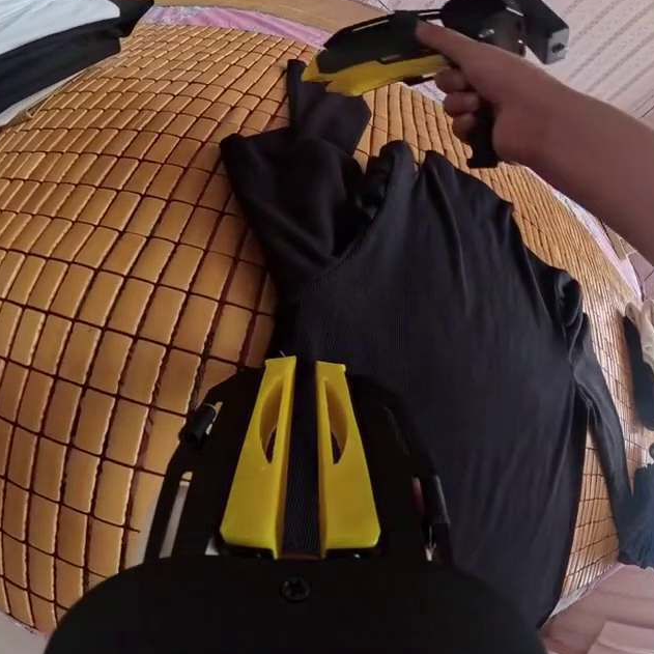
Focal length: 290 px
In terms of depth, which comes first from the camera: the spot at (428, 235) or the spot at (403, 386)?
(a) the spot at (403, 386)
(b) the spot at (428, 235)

(a)

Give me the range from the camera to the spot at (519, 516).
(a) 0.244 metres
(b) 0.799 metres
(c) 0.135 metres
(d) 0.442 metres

(a)

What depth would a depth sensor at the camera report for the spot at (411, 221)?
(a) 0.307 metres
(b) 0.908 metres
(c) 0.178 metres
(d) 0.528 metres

(a)

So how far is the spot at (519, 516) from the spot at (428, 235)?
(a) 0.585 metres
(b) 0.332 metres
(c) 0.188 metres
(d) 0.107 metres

(b)

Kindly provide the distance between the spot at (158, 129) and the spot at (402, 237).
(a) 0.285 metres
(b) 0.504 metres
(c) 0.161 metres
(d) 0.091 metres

(a)

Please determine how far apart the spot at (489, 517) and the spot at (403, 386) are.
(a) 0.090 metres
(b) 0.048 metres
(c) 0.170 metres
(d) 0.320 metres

(c)

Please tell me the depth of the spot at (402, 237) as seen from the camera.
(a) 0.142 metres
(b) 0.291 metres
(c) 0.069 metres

(b)

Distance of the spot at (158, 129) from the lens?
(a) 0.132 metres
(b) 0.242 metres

(b)

